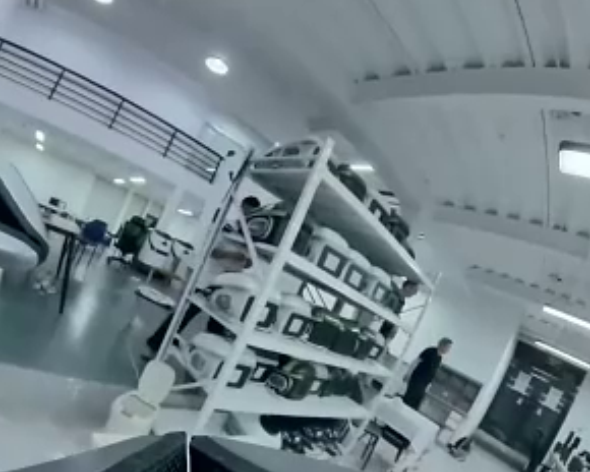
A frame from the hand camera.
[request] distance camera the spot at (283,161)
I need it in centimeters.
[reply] Depth: 168.6cm.
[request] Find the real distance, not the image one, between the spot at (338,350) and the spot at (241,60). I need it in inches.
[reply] Best guess: 225.0in.
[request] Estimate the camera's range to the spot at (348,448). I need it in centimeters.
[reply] Roughly 258.4cm.
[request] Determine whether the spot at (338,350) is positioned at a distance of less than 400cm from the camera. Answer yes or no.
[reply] yes
